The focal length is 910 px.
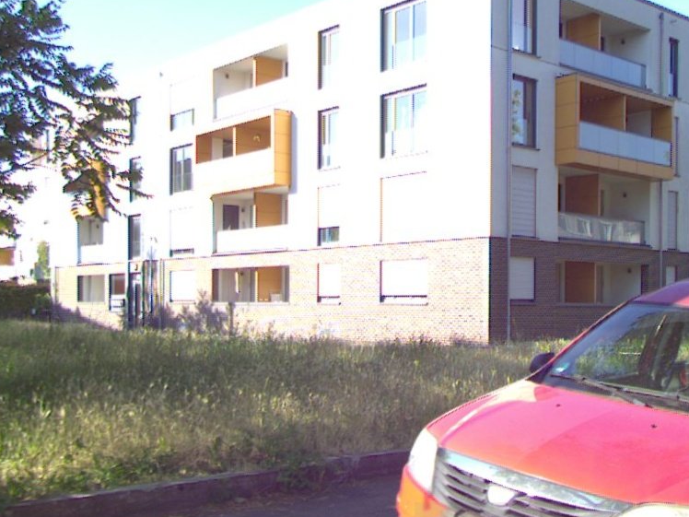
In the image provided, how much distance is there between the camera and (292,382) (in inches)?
401

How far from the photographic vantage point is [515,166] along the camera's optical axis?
30.3 metres

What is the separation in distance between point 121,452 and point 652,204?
31939mm

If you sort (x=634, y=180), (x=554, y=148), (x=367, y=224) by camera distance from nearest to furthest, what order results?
(x=554, y=148)
(x=367, y=224)
(x=634, y=180)

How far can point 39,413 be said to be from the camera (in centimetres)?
816

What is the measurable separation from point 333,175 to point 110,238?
18.9m

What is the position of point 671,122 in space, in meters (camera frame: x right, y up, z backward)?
(12.43, 4.97, -35.18)

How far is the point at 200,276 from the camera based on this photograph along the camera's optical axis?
140 ft

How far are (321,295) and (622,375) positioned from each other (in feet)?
103

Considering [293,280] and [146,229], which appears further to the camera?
[146,229]

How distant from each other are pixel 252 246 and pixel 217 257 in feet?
7.54

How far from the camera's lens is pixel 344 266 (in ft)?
114

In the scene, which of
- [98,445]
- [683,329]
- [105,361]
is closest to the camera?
[683,329]

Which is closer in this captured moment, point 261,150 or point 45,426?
point 45,426

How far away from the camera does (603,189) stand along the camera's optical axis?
36.7 meters

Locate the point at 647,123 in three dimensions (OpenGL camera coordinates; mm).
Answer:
(11725, 5032, -35912)

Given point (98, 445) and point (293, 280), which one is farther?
point (293, 280)

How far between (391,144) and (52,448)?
2736cm

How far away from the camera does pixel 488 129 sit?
29.5 metres

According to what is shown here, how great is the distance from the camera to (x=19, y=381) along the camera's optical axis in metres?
11.8

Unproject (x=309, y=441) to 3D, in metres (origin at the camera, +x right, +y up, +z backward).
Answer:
(-0.30, -1.49, -7.63)

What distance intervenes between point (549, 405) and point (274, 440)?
369 centimetres

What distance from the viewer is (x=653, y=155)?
34.0 meters
